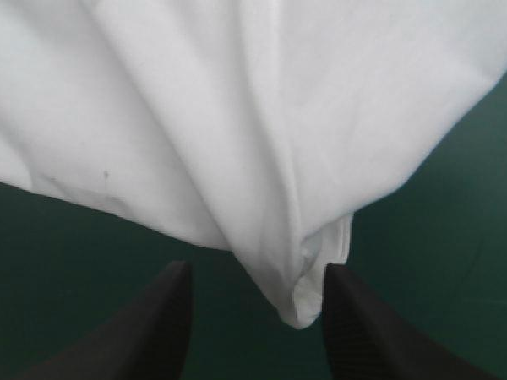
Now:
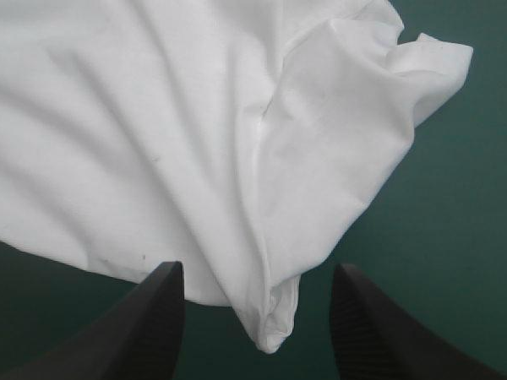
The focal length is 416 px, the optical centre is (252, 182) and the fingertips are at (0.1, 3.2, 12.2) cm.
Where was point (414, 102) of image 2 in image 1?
out of view
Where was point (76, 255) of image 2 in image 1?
[12, 169]
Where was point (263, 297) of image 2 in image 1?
[288, 253]
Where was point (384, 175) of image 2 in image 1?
out of view
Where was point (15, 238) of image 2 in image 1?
out of view
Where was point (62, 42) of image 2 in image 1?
out of view
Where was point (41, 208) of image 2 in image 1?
out of view
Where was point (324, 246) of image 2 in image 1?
[401, 165]
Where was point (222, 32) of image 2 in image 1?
out of view
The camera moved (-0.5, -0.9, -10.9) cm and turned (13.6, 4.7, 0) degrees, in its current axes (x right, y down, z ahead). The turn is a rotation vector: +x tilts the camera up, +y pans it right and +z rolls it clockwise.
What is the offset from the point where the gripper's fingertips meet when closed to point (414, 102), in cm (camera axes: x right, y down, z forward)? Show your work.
In image 1: out of view, so can't triangulate
Depth by eye ≈ 23.2 cm
Right of the camera = (x - centre x) * depth / focal length = (414 - 252) * 23.2 / 416 = 9.0 cm
Down from the camera = (y - centre y) * depth / focal length = (102 - 182) * 23.2 / 416 = -4.5 cm
Offset = (right, down, depth) - fingertips = (9.0, -4.5, 23.2) - (0.1, 3.2, 12.2) = (8.9, -7.7, 11.0) cm
Would the fingertips close on that exact spot? no
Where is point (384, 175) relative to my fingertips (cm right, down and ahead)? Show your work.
In image 1: out of view, so can't triangulate
Depth by eye ≈ 24.4 cm
Right of the camera = (x - centre x) * depth / focal length = (384 - 252) * 24.4 / 416 = 7.7 cm
Down from the camera = (y - centre y) * depth / focal length = (175 - 182) * 24.4 / 416 = -0.4 cm
Offset = (right, down, depth) - fingertips = (7.7, -0.4, 24.4) - (0.1, 3.2, 12.2) = (7.6, -3.6, 12.2) cm
Would the fingertips close on that exact spot? no
